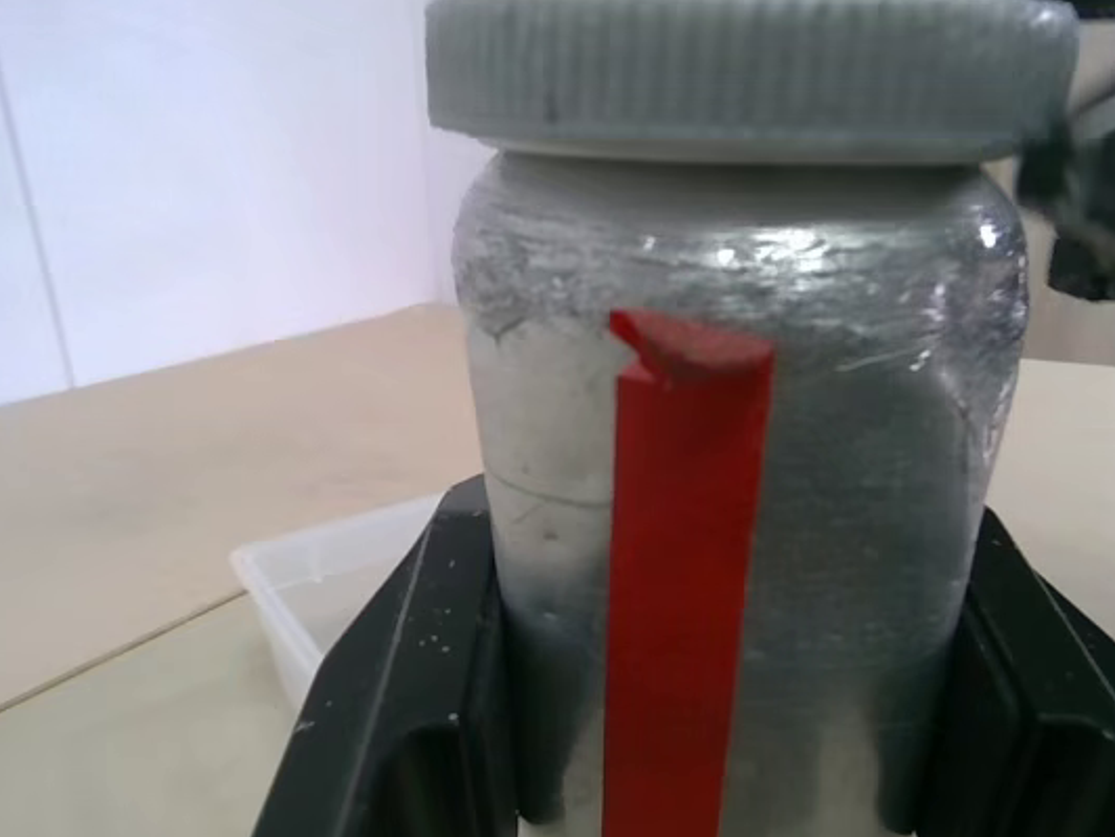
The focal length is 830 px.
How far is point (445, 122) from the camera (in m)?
0.061
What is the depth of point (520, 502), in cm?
6.4
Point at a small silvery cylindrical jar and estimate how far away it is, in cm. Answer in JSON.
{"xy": [715, 208], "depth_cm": 5.6}
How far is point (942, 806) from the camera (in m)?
0.070
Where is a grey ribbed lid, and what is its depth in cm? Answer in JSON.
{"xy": [919, 74], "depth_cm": 5.3}
